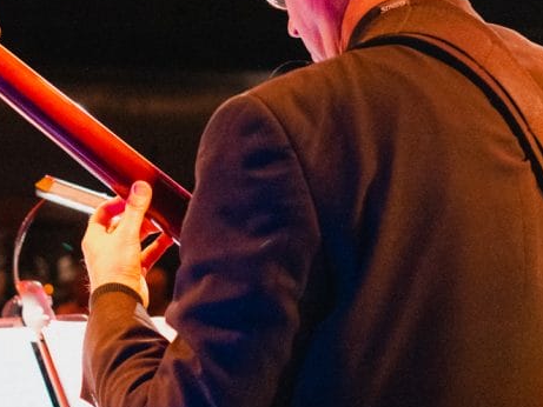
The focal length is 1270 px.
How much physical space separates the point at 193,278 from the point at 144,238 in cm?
41

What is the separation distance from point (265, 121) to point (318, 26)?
11.1 inches

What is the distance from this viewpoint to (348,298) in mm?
1173

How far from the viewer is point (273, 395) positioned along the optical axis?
3.77ft

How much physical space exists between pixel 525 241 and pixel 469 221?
0.23 ft

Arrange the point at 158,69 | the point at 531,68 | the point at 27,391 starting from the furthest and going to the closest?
the point at 158,69 → the point at 27,391 → the point at 531,68

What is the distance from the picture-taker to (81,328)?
2109 millimetres

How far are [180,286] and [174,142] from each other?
8.47 meters

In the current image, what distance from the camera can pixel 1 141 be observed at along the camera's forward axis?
9.69 m

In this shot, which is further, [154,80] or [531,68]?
[154,80]

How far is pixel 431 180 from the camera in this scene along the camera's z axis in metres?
1.19

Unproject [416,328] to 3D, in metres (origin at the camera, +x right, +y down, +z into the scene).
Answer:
(0.13, 0.11, 1.17)

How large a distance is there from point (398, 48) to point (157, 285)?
5.58 m

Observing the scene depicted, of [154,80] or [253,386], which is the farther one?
[154,80]

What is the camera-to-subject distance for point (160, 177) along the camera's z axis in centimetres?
166

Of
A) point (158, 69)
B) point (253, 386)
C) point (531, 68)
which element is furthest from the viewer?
point (158, 69)

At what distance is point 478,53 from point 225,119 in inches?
11.1

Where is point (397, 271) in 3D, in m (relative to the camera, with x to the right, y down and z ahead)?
(0.12, 0.06, 1.17)

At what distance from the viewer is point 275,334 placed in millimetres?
1134

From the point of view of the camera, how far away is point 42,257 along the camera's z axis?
28.4 feet

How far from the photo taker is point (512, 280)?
3.98 ft

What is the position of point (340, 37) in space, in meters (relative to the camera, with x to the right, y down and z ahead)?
(0.08, -0.18, 1.40)

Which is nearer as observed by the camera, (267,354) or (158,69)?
(267,354)
